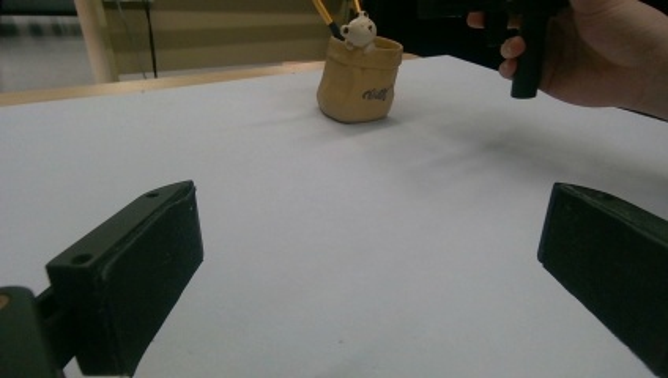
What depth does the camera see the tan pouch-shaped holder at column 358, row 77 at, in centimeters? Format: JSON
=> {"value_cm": 34}
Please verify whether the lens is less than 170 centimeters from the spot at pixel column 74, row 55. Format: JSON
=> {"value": false}
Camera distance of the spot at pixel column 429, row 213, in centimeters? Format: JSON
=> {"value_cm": 25}
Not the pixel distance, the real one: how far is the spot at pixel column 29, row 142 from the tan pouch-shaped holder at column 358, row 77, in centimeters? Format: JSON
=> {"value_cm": 28}
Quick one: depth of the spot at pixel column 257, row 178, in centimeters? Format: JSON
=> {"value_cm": 26}
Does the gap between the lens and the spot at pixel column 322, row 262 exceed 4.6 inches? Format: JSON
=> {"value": true}
